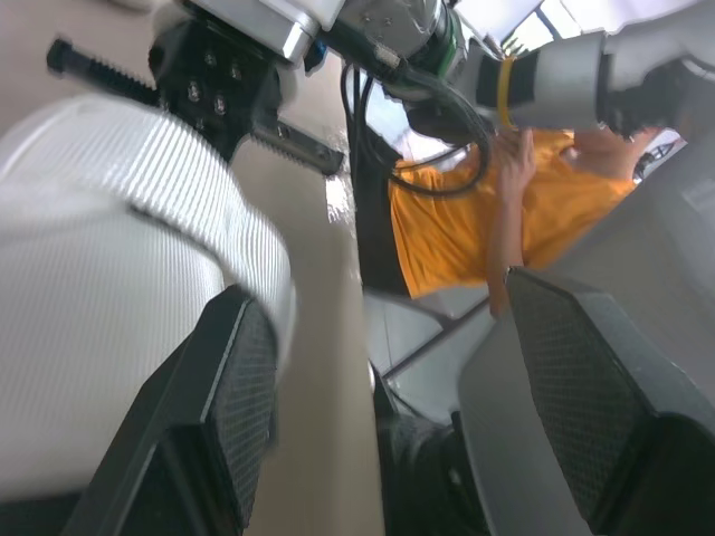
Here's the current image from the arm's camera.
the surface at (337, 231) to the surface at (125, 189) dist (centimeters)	25.4
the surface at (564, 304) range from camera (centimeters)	7.8
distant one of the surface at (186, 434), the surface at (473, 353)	surface at (473, 353)
